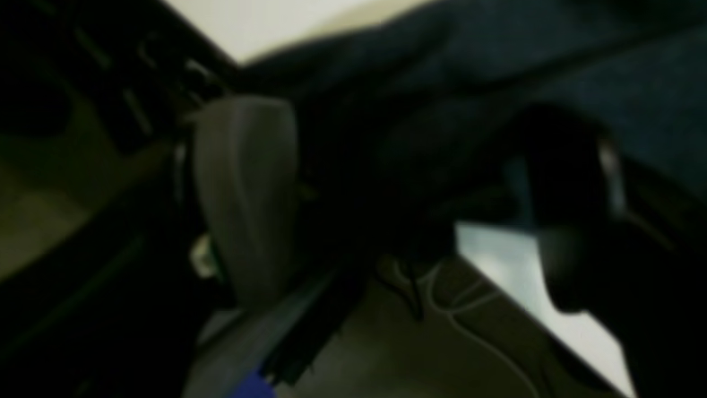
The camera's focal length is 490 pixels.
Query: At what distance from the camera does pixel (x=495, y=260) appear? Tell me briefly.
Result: The camera sees pixel (x=495, y=260) at a depth of 12.9 centimetres.
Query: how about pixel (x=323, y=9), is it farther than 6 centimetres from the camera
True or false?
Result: True.
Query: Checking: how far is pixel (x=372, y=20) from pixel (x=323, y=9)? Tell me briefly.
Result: The segment joining pixel (x=372, y=20) and pixel (x=323, y=9) has a length of 1.5 centimetres.
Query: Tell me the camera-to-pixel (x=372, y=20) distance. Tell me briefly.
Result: The camera is separated from pixel (x=372, y=20) by 13.4 centimetres.
